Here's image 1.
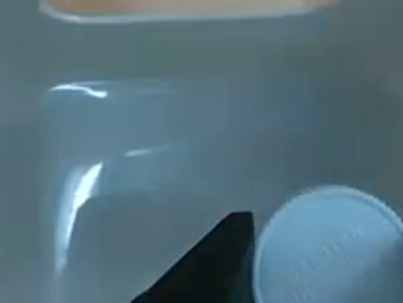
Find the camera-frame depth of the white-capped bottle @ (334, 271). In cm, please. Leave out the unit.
8.5
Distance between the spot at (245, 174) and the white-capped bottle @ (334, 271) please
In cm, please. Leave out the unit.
7.0
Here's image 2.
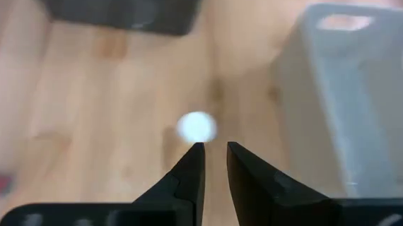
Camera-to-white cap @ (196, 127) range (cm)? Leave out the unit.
17.9
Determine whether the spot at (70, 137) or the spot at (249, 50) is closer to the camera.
spot at (70, 137)
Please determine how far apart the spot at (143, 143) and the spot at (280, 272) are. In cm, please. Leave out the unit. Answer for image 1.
7.6
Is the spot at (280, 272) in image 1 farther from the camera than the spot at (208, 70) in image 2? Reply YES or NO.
NO
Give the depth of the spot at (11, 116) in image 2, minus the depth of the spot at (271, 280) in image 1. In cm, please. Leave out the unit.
13.2
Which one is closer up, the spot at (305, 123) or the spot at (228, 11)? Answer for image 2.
spot at (305, 123)
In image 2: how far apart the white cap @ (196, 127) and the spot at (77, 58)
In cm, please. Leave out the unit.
16.5
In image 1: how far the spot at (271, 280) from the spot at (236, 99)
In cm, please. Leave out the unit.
7.4
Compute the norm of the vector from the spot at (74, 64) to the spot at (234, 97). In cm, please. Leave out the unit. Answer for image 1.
3.7
